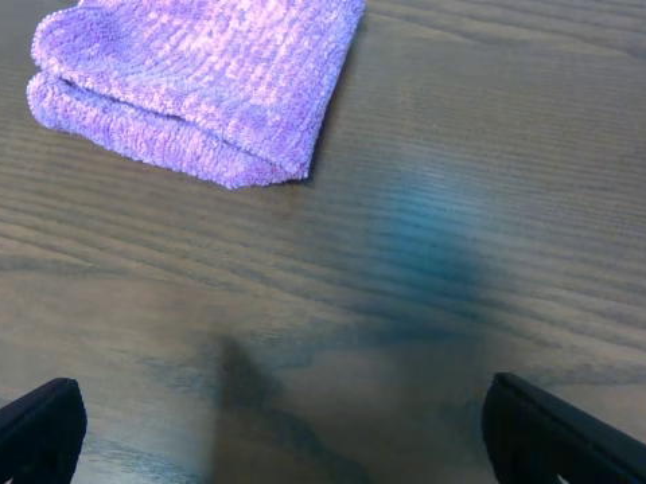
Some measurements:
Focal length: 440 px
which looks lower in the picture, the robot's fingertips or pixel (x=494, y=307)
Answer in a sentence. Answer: The robot's fingertips are lower in the picture.
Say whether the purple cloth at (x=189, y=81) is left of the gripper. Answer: yes
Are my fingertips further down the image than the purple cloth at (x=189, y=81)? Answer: Yes.
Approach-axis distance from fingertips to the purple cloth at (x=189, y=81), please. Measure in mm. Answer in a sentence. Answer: Looking down the gripper's axis, the fingertips are behind the purple cloth at (x=189, y=81) by 156 mm.
